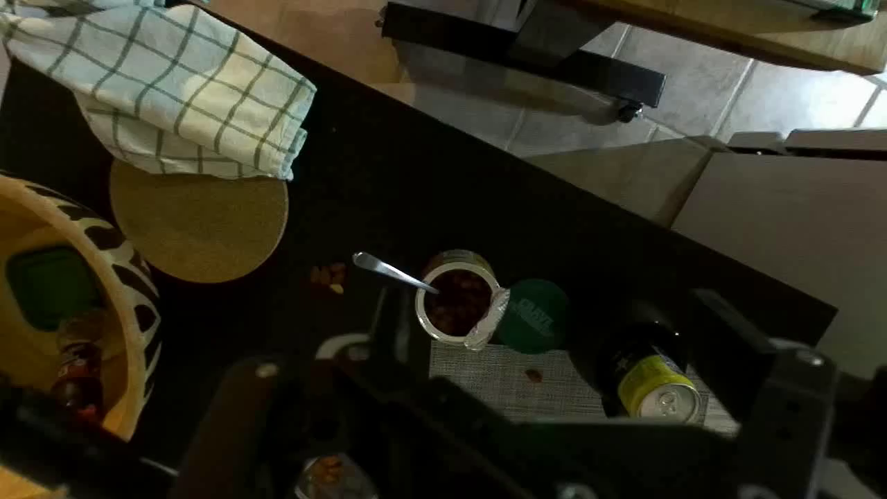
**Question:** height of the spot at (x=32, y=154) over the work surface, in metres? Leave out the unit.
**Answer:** 0.000

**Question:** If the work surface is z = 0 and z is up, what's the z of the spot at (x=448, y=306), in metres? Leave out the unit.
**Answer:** 0.035

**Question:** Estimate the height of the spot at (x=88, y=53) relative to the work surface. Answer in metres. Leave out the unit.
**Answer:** 0.040

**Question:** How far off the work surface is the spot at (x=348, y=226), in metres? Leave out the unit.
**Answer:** 0.000

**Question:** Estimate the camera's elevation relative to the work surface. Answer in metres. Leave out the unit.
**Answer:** 0.539

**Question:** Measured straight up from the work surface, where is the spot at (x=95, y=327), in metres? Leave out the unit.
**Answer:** 0.047

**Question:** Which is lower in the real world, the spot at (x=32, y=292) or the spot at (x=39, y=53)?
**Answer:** spot at (x=32, y=292)

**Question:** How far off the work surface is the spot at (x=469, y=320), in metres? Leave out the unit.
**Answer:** 0.042

